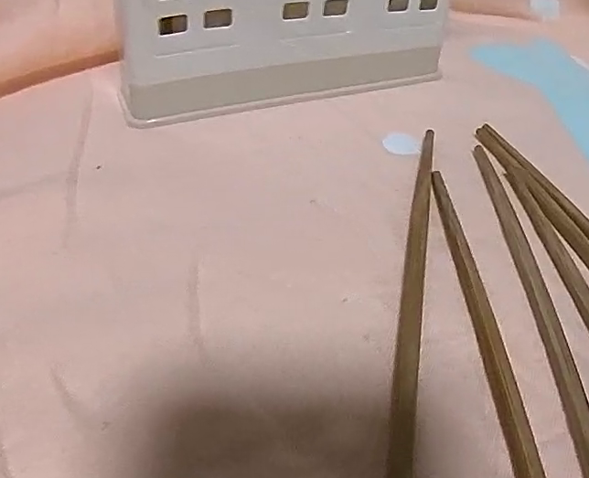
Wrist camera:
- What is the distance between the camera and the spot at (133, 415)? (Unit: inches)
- Around 6.1 inches.
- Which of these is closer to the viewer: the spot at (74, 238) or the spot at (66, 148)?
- The spot at (74, 238), by the look of it.
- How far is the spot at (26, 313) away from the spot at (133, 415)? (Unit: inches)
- Roughly 2.5 inches.
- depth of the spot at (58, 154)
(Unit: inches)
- It's roughly 10.4 inches from the lens.
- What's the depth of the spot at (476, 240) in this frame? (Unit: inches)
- I'd say 8.5 inches.
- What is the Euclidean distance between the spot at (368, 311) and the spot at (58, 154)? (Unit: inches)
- Roughly 7.0 inches in a straight line.
